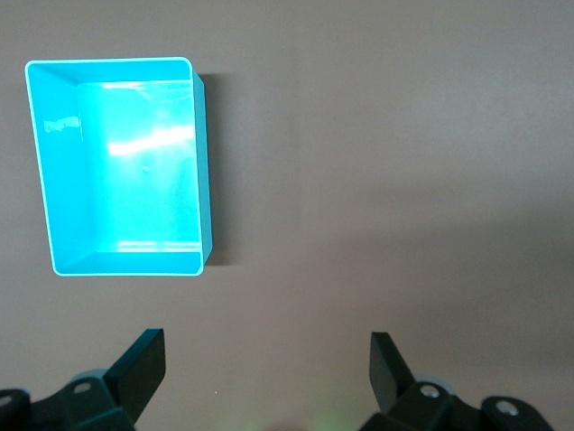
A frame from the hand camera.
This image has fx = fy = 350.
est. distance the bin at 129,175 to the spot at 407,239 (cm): 50.9
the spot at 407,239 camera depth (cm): 62.5
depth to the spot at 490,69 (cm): 57.2
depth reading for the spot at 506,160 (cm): 59.5
